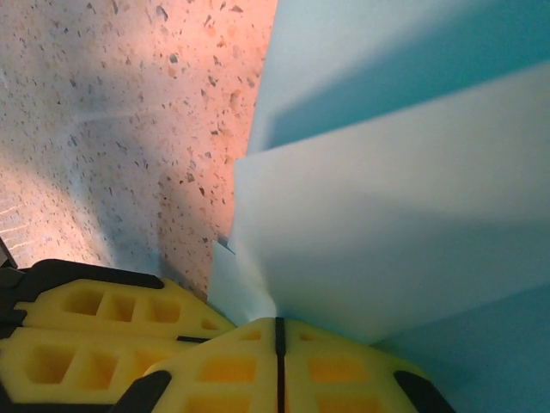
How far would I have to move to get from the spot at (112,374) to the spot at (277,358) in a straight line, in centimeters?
5.1 centimeters
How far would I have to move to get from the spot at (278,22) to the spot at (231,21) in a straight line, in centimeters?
1.2 centimeters
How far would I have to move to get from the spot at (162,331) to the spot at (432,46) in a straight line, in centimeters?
9.5 centimeters
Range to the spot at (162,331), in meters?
0.097 meters
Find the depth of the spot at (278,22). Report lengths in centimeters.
6.4 centimeters
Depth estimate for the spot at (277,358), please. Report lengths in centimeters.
6.7 centimeters
